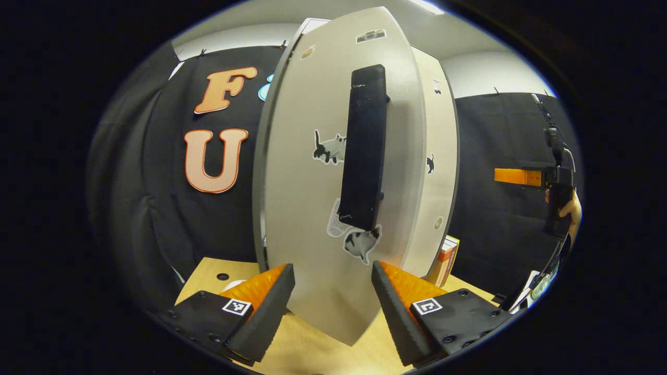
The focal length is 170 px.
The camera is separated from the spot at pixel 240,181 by 62.2 centimeters.
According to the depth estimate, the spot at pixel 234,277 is 53.1 centimeters from the camera.
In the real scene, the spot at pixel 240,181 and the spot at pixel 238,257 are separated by 43.5 centimeters, point to point.
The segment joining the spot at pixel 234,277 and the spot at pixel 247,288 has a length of 68.1 centimeters.
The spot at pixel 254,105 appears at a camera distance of 58.8 centimeters.
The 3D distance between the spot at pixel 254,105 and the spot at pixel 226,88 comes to 20.3 centimeters.
